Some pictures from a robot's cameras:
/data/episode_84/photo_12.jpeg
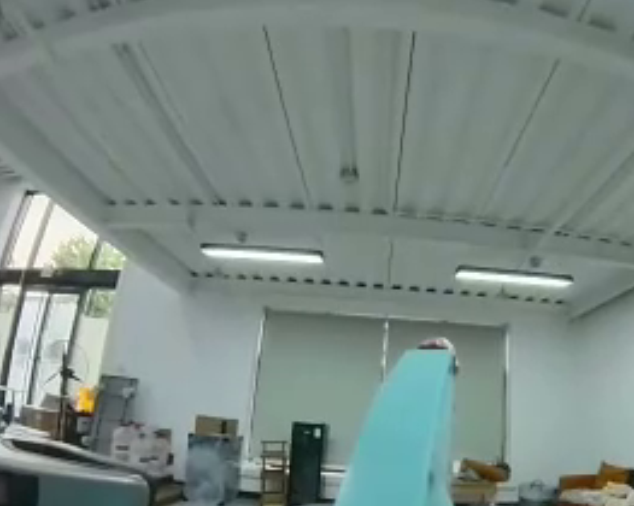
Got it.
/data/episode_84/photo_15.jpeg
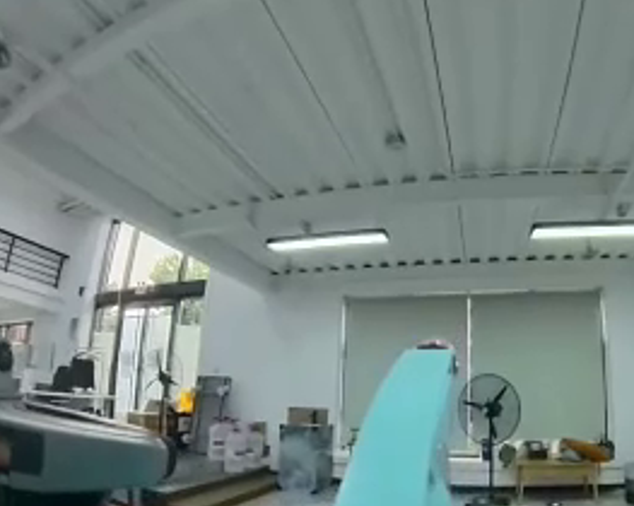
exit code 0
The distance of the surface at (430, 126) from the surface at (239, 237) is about 2.76 m.
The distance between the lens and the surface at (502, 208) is 3.11 m.
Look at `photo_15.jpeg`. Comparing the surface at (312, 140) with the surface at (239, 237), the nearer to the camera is the surface at (312, 140).
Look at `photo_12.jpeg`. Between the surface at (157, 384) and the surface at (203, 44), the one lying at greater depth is the surface at (157, 384).
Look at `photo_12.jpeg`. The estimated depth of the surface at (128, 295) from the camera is 5.56 m.
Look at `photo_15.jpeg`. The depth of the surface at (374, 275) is 4.99 m.
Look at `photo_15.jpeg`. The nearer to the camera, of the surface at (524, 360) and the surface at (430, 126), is the surface at (430, 126).
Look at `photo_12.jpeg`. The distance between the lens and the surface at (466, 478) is 3.46 m.
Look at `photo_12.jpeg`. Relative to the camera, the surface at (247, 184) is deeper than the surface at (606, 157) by 1.19 m.
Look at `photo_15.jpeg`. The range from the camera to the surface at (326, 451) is 4.10 m.
